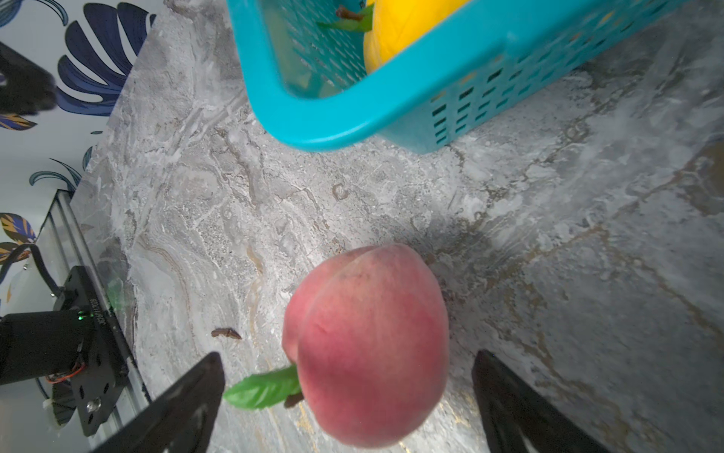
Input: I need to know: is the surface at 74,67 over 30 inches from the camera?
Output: Nope
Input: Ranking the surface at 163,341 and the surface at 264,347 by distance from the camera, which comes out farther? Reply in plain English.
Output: Comparing the surface at 163,341 with the surface at 264,347, the object at greater depth is the surface at 163,341.
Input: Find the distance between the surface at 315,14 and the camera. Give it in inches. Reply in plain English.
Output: Along the camera's viewing axis, the surface at 315,14 is 5.5 inches out.
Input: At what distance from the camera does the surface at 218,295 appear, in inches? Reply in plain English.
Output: The range from the camera to the surface at 218,295 is 8.7 inches.
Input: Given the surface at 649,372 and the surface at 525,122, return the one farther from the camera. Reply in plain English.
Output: As for the surface at 649,372 and the surface at 525,122, the farther away is the surface at 525,122.
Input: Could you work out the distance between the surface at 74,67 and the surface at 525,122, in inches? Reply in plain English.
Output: Between the surface at 74,67 and the surface at 525,122, the distance is 24.7 inches.
